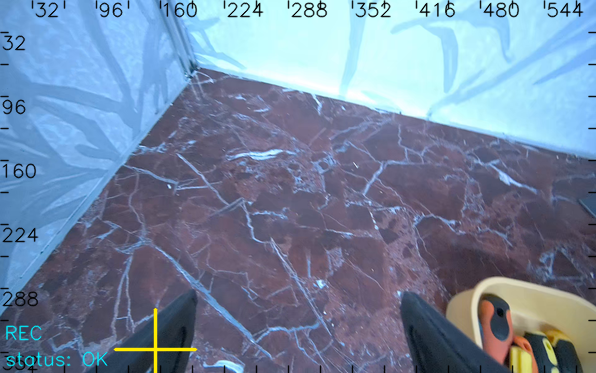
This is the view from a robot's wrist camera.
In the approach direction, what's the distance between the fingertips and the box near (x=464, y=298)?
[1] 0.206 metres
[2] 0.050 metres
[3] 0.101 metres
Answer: 3
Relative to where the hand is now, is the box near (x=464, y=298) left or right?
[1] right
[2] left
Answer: 1
